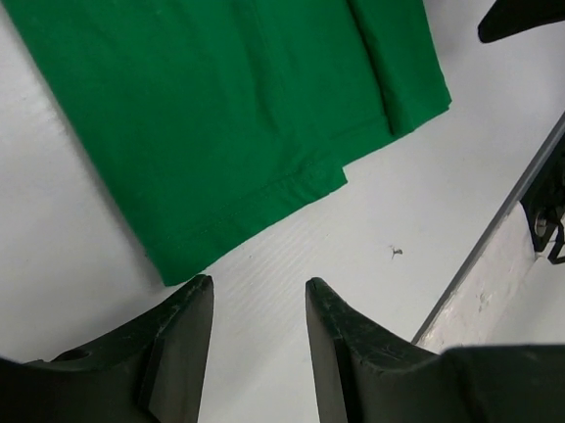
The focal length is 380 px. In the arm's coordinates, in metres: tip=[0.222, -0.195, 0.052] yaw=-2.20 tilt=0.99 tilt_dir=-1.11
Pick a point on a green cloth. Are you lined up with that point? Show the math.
Green cloth: pixel (218, 115)
Spot straight below the gripper: (213, 271)
Error right in the image ~ 0.005 m
Error up in the image ~ 0.074 m
Image right, in the arm's axes = (cos(yaw), sin(yaw)) = (cos(-2.20), sin(-2.20)) = (-0.589, -0.808)
Image up, in the arm's axes = (-sin(yaw), cos(yaw)) = (0.808, -0.589)
Move = error right * image right + error up * image up = 0.005 * (-0.589, -0.808) + 0.074 * (0.808, -0.589) = (0.057, -0.048) m
New position = tip + move = (0.222, -0.195) + (0.057, -0.048) = (0.279, -0.243) m
Length of the move = sqrt(0.057**2 + (-0.048)**2) = 0.075 m
Lined up (within 0.02 m)? 0.075 >= 0.02, so no
